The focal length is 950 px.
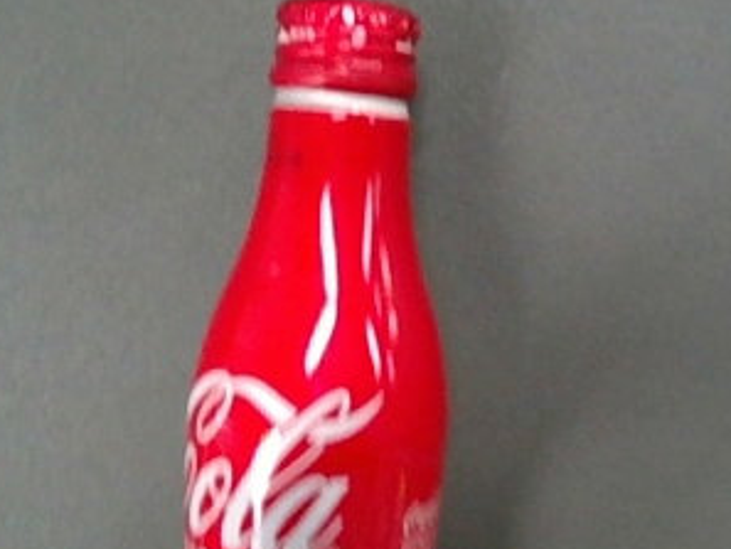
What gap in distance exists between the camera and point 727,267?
0.676 feet

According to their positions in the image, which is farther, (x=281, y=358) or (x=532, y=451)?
(x=532, y=451)

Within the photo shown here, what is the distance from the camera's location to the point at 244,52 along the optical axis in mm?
211

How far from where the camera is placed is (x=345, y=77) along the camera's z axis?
0.166 metres

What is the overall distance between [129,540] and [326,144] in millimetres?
113

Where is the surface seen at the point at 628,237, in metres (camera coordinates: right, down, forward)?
(0.059, -0.008, 0.207)

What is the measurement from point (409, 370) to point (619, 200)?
70 millimetres

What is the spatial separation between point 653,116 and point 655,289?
38 mm

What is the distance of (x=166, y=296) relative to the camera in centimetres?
21.8

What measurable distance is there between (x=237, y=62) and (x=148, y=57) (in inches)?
0.76

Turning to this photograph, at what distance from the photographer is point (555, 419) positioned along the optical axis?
0.698 feet

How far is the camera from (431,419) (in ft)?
0.570

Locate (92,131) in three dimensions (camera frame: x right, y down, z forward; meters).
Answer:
(-0.060, -0.031, 0.216)

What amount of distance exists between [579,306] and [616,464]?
0.038m

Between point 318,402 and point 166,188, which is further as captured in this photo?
point 166,188

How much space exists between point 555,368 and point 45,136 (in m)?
0.124

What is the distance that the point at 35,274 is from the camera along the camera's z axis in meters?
0.220

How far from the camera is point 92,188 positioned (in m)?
0.217

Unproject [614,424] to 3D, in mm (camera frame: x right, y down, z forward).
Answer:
(57, 34, 212)

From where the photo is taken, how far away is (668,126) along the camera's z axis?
204 mm
